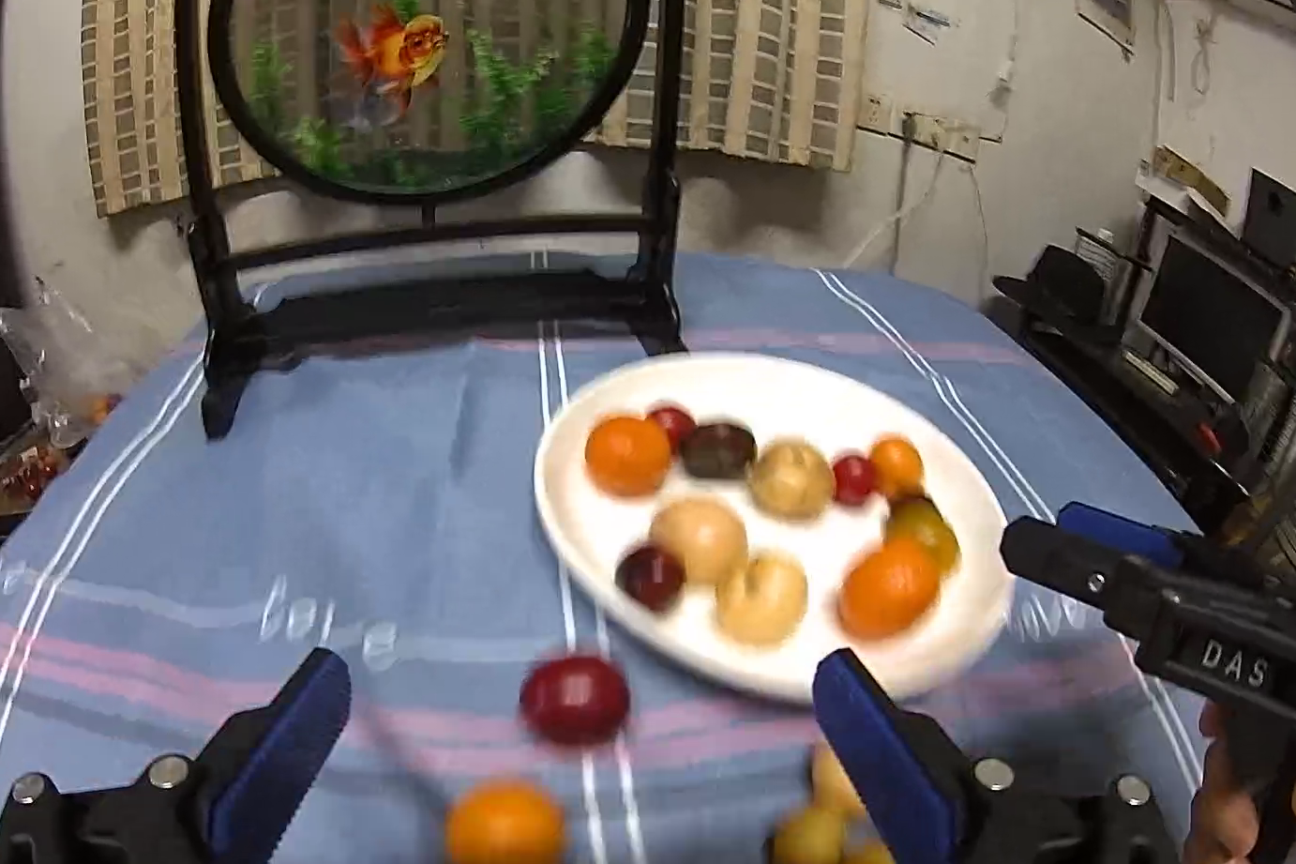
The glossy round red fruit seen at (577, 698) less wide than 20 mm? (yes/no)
no
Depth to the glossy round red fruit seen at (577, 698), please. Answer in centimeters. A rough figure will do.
The camera is separated from the glossy round red fruit seen at (577, 698) by 18 cm.
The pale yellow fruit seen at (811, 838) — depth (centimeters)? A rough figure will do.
The distance from the camera to the pale yellow fruit seen at (811, 838) is 15 cm.
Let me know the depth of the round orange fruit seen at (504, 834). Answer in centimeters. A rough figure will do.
The z-distance from the camera to the round orange fruit seen at (504, 834) is 15 cm.
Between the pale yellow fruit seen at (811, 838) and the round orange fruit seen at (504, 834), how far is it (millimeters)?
The vector from the round orange fruit seen at (504, 834) to the pale yellow fruit seen at (811, 838) has a length of 99 mm.
